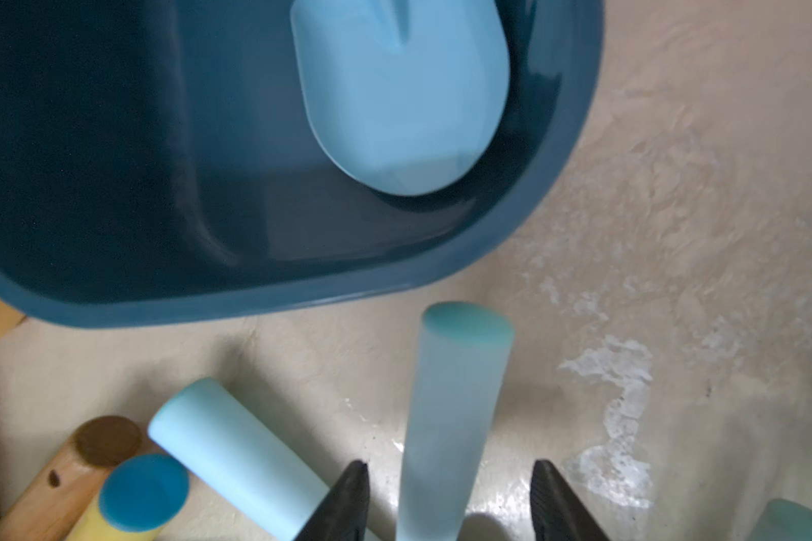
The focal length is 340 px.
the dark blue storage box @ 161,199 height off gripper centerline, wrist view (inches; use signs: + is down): -2.3
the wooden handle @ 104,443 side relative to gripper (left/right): left
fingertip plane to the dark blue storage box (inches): 2.7
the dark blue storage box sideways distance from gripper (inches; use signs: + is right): -4.4
